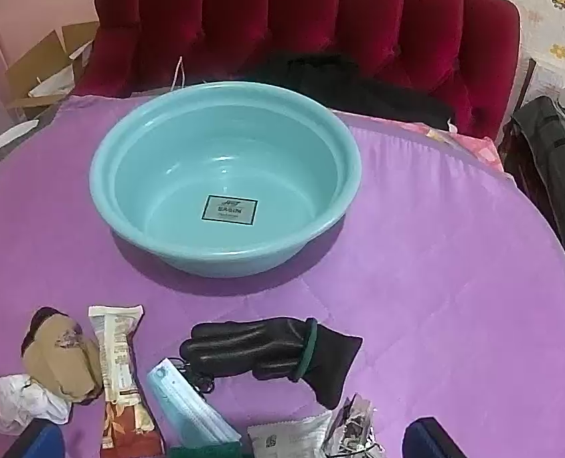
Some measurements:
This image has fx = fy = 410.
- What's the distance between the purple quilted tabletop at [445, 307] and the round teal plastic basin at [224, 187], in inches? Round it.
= 11
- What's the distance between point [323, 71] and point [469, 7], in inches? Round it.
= 20
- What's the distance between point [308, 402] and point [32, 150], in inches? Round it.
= 21
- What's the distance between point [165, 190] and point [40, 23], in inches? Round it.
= 51
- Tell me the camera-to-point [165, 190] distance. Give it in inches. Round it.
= 19
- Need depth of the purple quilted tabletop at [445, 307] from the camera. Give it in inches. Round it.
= 16
